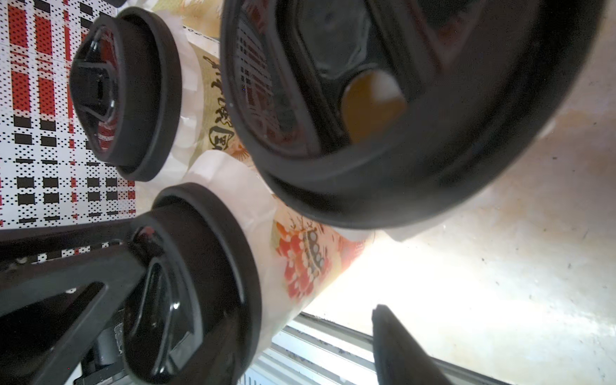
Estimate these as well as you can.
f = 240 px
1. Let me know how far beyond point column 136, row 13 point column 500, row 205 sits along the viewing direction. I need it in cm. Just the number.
5.6
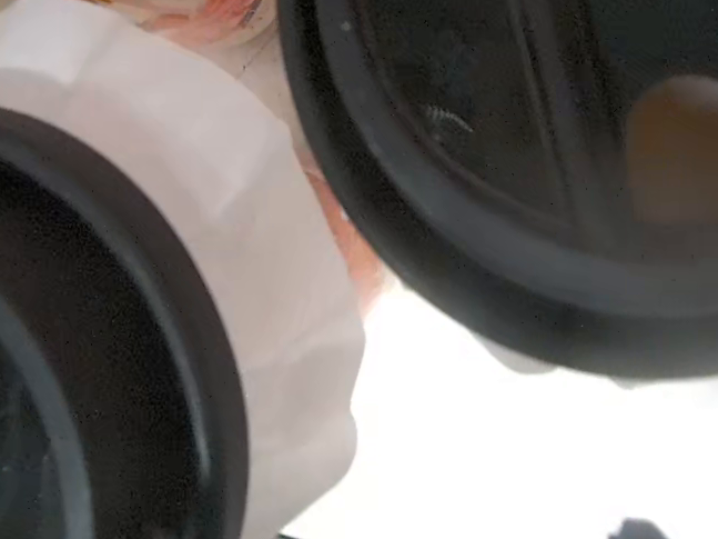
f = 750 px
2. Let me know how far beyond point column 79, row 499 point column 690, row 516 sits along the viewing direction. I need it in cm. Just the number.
17.2
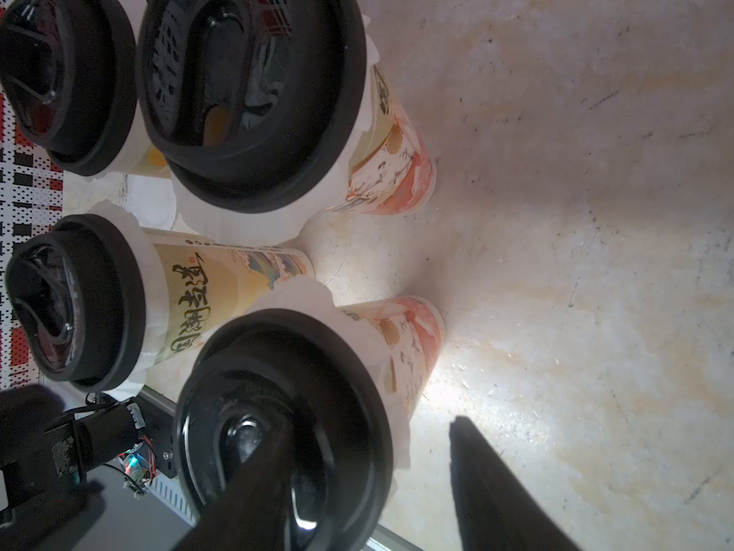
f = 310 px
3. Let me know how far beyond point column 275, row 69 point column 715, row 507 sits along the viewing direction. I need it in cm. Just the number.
10.4
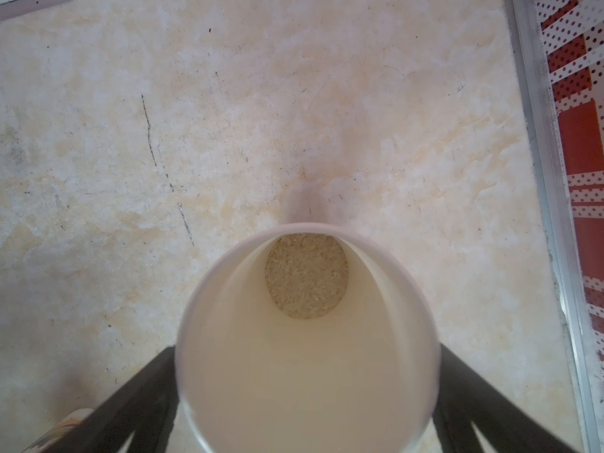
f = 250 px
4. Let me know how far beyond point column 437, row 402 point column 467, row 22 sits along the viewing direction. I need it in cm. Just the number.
15.6
